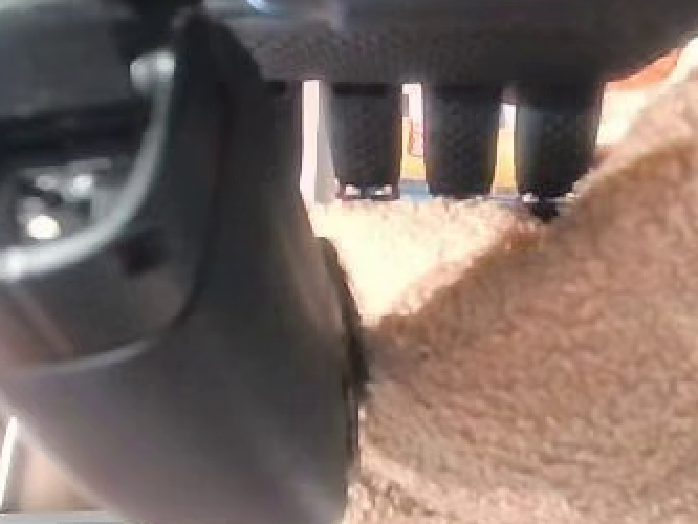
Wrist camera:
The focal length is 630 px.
i need the depth for the surface at <428, 334>
=> Around 108 mm
Quick one: how much further out is the surface at <325, 369> than the surface at <265, 97>?
=> Around 23 mm
is the surface at <424, 520> behind the surface at <26, 175> depth-wise
(yes/no)
=> Yes
how far away is the surface at <590, 275> from the camera in this shot
=> Around 107 mm
In this picture, how far from the camera is the surface at <418, 367>?
=> Around 111 mm
